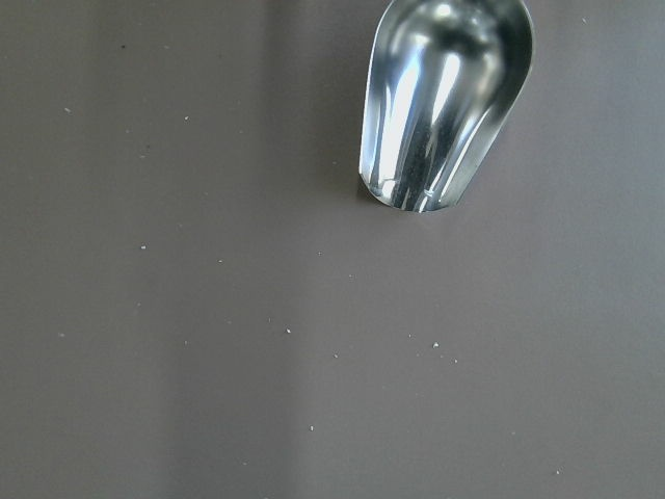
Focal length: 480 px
**Can you tell how far the metal scoop seen at (448, 99) is from the camera?
1: 8 inches
2: 12 inches**
2

**Report the depth value at the spot at pixel (265, 420).
1: 13 inches
2: 6 inches**
1

**Find the depth of the spot at pixel (539, 130).
1: 13 inches
2: 21 inches**
1

**How far from the camera would you say the spot at pixel (521, 238) is?
1: 13 inches
2: 24 inches**
1

**Distance of the spot at pixel (420, 95) relative to the spot at pixel (265, 420)?
1: 10 inches
2: 6 inches
3: 4 inches
4: 14 inches**
1

**Please report the distance between the lens and the spot at pixel (494, 150).
1: 8 inches
2: 20 inches
3: 5 inches
4: 13 inches**
4

**Quick one: depth of the spot at pixel (360, 479)?
1: 13 inches
2: 20 inches
3: 9 inches
4: 31 inches**
1

